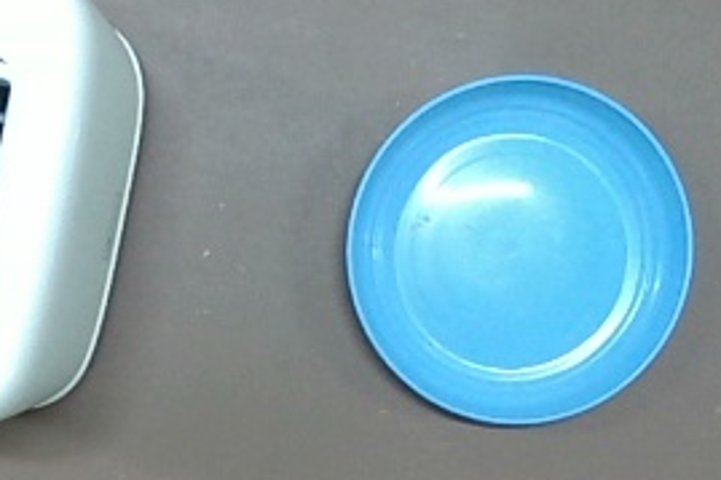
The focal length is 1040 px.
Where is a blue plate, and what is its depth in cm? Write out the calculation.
Location: (521, 215)
Opposite edges: (397, 373), (643, 126)
Size in pixels = sqrt((643 - 397)^2 + (373 - 126)^2) = 349 px
True size ≈ 19.6 cm
Distance = focal length * true size / size in pixels = 1040 * 19.6 / 349 = 58.4 cm
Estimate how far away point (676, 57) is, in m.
0.60
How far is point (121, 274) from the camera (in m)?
0.61
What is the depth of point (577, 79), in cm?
60.3
